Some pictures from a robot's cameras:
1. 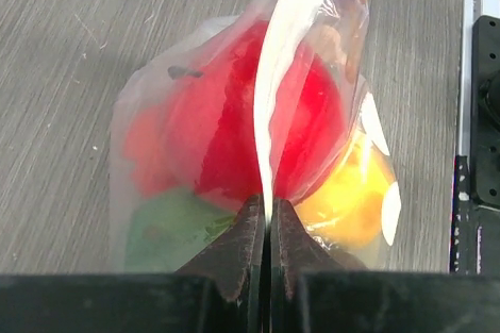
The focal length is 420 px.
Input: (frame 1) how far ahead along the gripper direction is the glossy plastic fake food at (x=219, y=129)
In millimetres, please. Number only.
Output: 29
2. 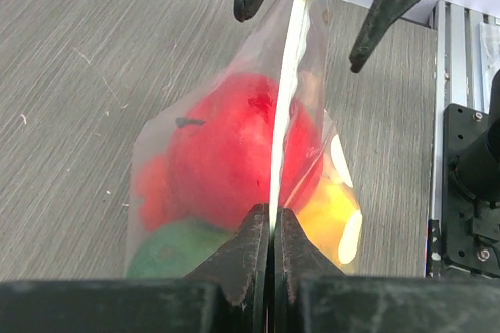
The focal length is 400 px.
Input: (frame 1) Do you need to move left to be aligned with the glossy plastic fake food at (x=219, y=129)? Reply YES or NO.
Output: YES
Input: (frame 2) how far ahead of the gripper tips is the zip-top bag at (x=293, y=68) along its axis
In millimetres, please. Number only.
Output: 21
